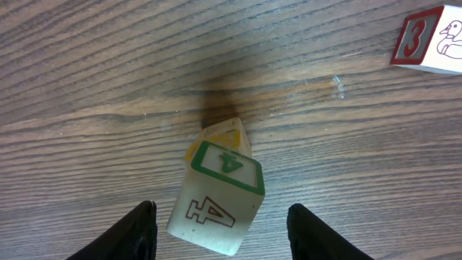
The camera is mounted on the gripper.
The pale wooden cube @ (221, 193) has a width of 3 cm.
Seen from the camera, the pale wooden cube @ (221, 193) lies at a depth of 8 cm.
